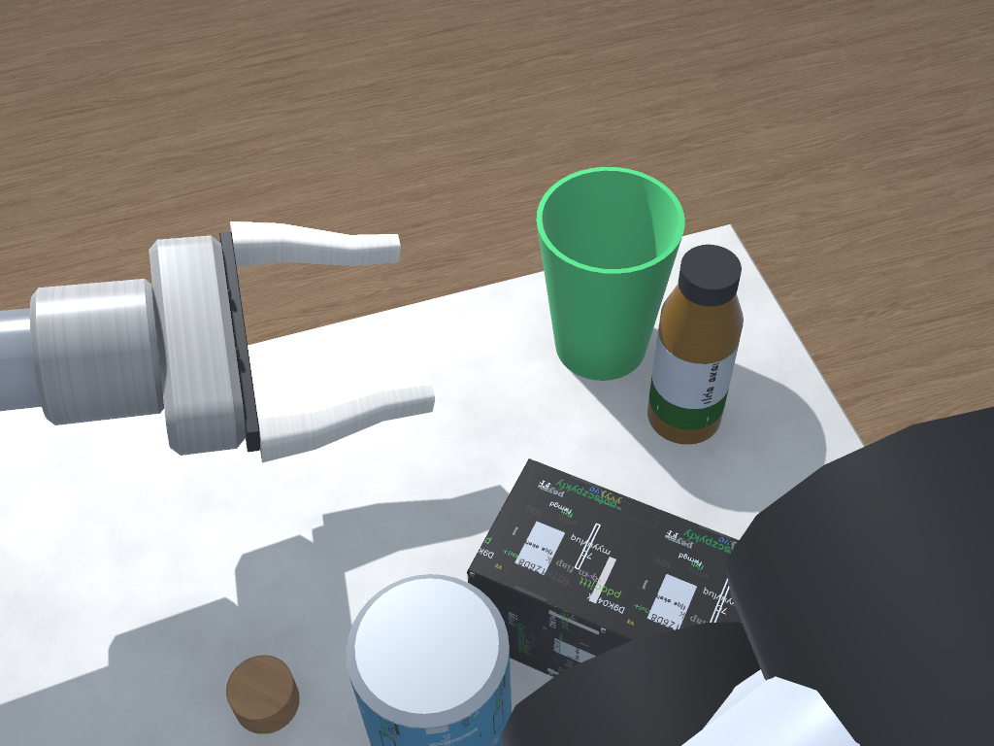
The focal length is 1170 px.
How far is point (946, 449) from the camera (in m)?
0.296
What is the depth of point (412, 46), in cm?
217.5
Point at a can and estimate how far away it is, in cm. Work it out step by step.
Position in the image: (431, 664)
Edge pixels: (347, 660), (509, 660)
Apparent span = 509 - 347 = 162 px
True span ≈ 6.5 cm
Depth = focal length · true span / apparent span = 1170 · 6.5 / 162 = 46.9 cm
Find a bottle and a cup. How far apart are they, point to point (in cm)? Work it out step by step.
Bottle: at (696, 347), depth ≈ 60.1 cm
Cup: at (607, 237), depth ≈ 68.7 cm
Offset across the image ≈ 7.6 cm
Depth offset = 68.7 - 60.1 = 8.6 cm
Distance = √(offset across the image² + depth offset²) = √(7.6² + 8.6²) = 11.5 cm
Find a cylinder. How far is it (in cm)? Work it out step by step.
Position in the image: (263, 695)
Edge pixels: (246, 660), (280, 728)
Apparent span = √((280 - 246)² + (728 - 660)²) = 76 px
True span ≈ 3.7 cm
Depth = focal length · true span / apparent span = 1170 · 3.7 / 76 = 57.0 cm
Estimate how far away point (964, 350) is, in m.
1.720
